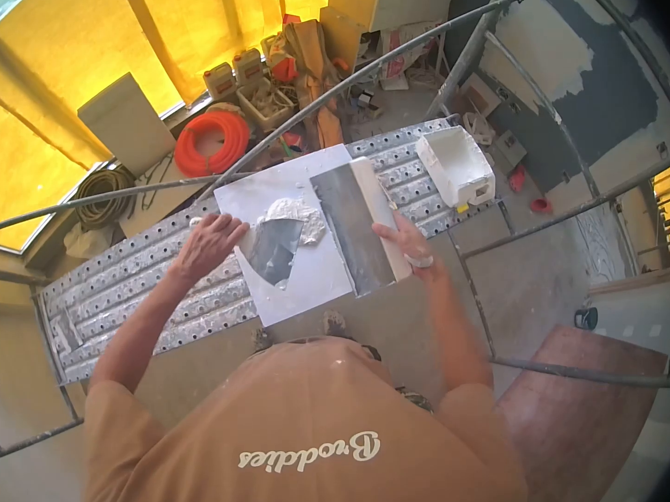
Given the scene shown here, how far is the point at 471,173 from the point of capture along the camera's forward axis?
34.37 inches

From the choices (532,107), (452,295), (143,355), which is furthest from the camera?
(532,107)

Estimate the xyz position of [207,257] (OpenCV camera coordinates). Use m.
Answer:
(-0.230, 0.011, 0.477)

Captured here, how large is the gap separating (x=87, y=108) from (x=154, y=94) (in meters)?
0.39

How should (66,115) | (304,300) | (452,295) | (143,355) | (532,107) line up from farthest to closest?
(532,107) > (66,115) > (304,300) > (452,295) > (143,355)

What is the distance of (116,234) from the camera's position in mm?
1493

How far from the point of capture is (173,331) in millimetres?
686

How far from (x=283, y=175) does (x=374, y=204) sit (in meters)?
0.37

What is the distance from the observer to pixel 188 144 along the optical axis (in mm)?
1353

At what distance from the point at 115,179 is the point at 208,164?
0.64 m

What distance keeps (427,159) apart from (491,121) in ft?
5.31

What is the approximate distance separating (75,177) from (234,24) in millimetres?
1361

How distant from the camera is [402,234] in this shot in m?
0.51

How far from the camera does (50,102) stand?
27.24 inches

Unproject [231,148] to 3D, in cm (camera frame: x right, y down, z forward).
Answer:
(-51.7, -53.6, 132.4)

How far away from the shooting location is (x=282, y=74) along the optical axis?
56.68 inches

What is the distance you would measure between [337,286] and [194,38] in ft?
4.73

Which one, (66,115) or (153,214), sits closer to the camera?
(66,115)

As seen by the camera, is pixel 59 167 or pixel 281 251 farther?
pixel 59 167

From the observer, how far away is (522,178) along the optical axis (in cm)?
177.9

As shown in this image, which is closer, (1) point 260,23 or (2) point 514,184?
(1) point 260,23

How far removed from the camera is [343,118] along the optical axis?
5.265ft

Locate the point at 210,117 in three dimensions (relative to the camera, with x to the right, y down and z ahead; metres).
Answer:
(-0.665, -0.755, 1.344)
